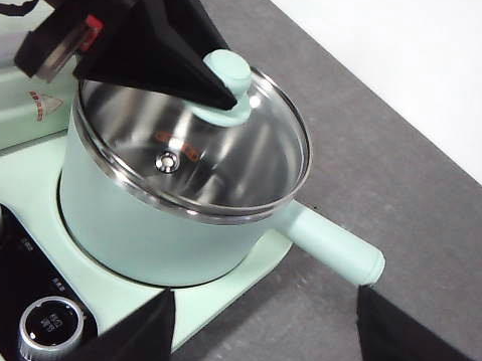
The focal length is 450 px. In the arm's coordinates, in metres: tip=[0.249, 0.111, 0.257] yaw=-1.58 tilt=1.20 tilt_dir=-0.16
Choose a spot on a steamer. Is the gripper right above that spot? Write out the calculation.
Steamer: pixel (137, 225)
Spot straight below the gripper: below the picture
Error right in the picture ≈ -0.036 m
Error up in the picture ≈ 0.110 m
Picture right, in the arm's axes = (cos(yaw), sin(yaw)) = (cos(-1.58), sin(-1.58)) = (-0.009, -1.000)
Picture up, in the arm's axes = (-sin(yaw), cos(yaw)) = (1.000, -0.009)
Move = error right × picture right + error up × picture up = -0.036 × (-0.009, -1.000) + 0.110 × (1.000, -0.009) = (0.110, 0.035) m
Goal = tip + move = (0.249, 0.111) + (0.110, 0.035) = (0.359, 0.146) m
Distance to move = √(0.110² + 0.035²) = 0.115 m
Lined up (within 0.02 m)? 0.115 ≥ 0.02, so no
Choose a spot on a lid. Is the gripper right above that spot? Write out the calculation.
Lid: pixel (206, 149)
Spot straight below the gripper: below the picture
Error right in the picture ≈ -0.003 m
Error up in the picture ≈ 0.197 m
Picture right, in the arm's axes = (cos(yaw), sin(yaw)) = (cos(-1.58), sin(-1.58)) = (-0.009, -1.000)
Picture up, in the arm's axes = (-sin(yaw), cos(yaw)) = (1.000, -0.009)
Move = error right × picture right + error up × picture up = -0.003 × (-0.009, -1.000) + 0.197 × (1.000, -0.009) = (0.197, 0.001) m
Goal = tip + move = (0.249, 0.111) + (0.197, 0.001) = (0.446, 0.112) m
Distance to move = √(0.197² + 0.001²) = 0.197 m
Lined up (within 0.02 m)? 0.197 ≥ 0.02, so no
